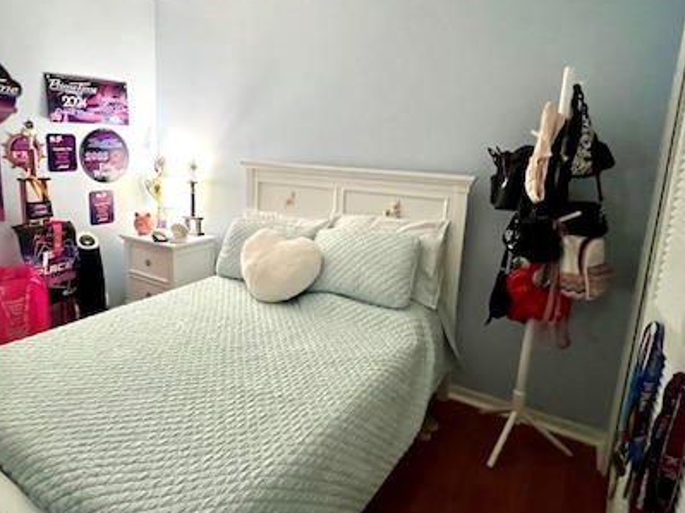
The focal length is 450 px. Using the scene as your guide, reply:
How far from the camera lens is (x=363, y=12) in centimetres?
232

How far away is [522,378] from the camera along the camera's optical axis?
2.14 metres

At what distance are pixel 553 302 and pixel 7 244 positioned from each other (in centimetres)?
287

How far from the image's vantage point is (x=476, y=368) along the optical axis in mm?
2453

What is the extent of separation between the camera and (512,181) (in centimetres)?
191

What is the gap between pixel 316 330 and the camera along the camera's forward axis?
181 cm

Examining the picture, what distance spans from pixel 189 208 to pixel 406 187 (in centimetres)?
164

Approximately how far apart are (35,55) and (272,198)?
1.64 metres

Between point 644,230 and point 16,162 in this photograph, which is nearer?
point 644,230

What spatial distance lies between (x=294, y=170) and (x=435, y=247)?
0.94 meters

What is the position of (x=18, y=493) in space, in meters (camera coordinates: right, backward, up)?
(-0.78, -1.02, -0.56)

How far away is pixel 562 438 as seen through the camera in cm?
230

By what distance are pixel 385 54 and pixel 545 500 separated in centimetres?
210

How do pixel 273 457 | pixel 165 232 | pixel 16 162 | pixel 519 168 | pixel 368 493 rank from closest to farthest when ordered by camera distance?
pixel 273 457 < pixel 368 493 < pixel 519 168 < pixel 16 162 < pixel 165 232

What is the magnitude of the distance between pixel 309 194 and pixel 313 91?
0.60m

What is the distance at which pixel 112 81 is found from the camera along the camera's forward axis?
2.78 m

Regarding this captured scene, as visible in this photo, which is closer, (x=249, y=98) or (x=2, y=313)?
(x=2, y=313)

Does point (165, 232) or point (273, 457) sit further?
point (165, 232)

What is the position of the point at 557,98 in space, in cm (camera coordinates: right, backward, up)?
(92, -206, 71)

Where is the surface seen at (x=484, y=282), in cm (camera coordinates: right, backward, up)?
(68, -233, -11)

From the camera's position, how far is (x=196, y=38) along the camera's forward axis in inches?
111

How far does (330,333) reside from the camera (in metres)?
1.79

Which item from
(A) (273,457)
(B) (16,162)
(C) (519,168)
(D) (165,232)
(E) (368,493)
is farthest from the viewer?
(D) (165,232)
